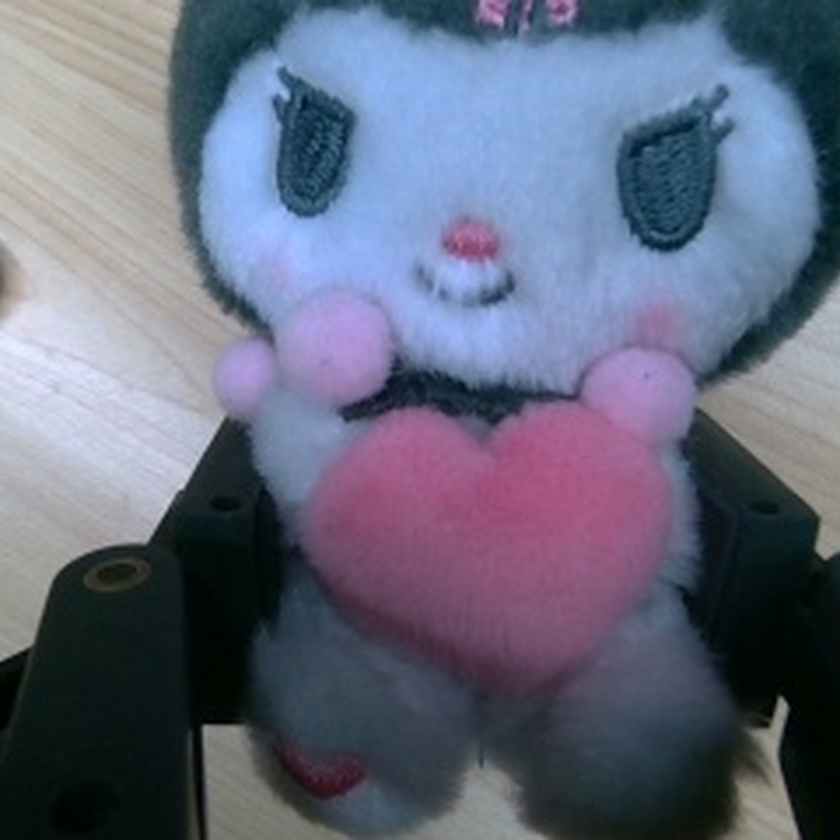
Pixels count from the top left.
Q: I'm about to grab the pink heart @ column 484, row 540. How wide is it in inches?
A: 1.3 in
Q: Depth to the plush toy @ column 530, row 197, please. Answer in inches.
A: 2.8 in
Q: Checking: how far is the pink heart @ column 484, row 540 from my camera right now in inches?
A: 2.9 in
